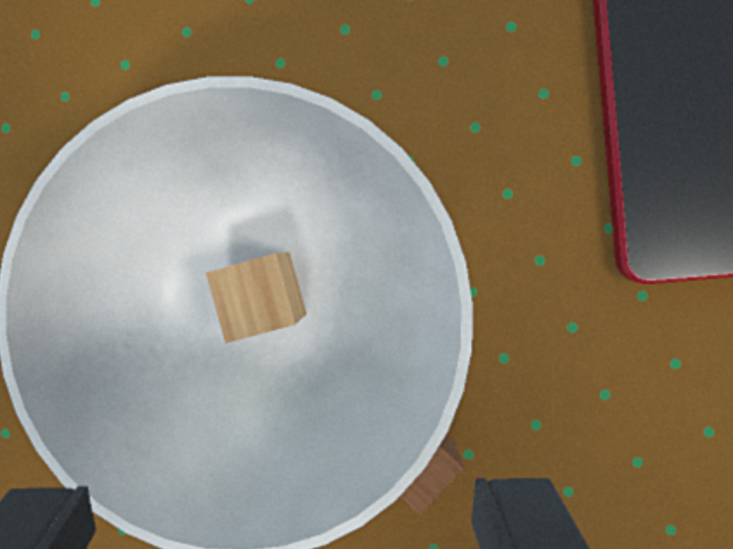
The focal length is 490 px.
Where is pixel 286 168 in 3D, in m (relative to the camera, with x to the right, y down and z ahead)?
(-0.031, -0.041, 0.181)

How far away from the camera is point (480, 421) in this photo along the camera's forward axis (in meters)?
0.205

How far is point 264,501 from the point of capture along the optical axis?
166mm

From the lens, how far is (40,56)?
7.87 inches

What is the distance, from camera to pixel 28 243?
0.478 feet

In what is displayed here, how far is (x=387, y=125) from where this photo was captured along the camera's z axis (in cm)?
19.8

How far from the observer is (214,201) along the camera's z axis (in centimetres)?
19.0

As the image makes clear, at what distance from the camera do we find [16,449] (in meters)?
0.212

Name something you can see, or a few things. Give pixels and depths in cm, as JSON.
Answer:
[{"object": "phone", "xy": [699, 90], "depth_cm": 18.5}, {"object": "block", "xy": [257, 297], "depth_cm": 17.3}, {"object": "bowl", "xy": [153, 338], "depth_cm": 19.2}]

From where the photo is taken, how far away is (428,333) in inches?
6.59
